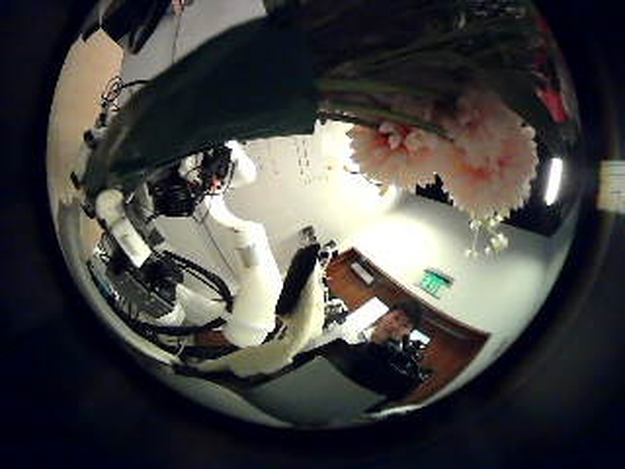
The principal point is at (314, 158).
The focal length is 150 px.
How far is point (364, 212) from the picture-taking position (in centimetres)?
169.7

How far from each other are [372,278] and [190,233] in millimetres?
1618

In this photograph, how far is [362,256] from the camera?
1.293 meters

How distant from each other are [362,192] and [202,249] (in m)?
1.687

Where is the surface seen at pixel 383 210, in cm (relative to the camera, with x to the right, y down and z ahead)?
(98.0, 72.9, 191.5)

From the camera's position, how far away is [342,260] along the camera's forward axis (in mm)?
1412

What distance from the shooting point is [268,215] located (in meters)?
1.130

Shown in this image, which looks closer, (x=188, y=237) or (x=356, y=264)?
(x=188, y=237)

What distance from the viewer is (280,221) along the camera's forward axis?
3.888 feet

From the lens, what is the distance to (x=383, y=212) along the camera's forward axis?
192.2 centimetres

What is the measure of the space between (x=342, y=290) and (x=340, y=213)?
782 millimetres

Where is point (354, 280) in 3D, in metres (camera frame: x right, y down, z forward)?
(0.392, 1.197, 1.159)

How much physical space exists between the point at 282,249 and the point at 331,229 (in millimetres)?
541

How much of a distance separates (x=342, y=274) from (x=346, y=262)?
0.151 meters

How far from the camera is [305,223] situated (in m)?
1.307

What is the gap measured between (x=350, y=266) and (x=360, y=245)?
0.916ft

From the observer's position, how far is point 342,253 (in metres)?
1.414

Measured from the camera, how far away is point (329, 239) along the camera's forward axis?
1.469 meters

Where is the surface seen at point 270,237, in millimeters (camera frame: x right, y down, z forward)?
(-382, 682, 1159)
